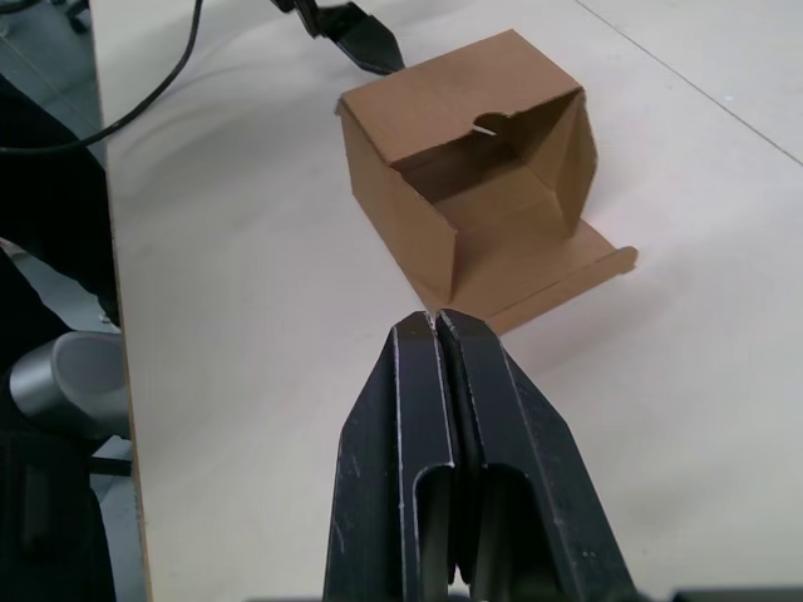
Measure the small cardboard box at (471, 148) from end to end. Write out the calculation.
Physical size ≈ 14.4 cm
Opposite edges: (436, 57), (535, 315)
Size in the image = √((535 − 436)² + (315 − 57)²) = 276 px
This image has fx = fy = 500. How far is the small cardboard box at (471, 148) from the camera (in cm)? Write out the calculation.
Depth = focal length × physical size ÷ size in the image = 500 × 14.4 ÷ 276 = 26.1 cm
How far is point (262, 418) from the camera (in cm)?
23.6
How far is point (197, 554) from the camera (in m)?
0.207
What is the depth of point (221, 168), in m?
0.336
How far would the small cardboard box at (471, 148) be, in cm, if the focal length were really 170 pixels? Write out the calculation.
Depth = focal length × physical size ÷ size in the image = 170 × 14.4 ÷ 276 = 8.9 cm
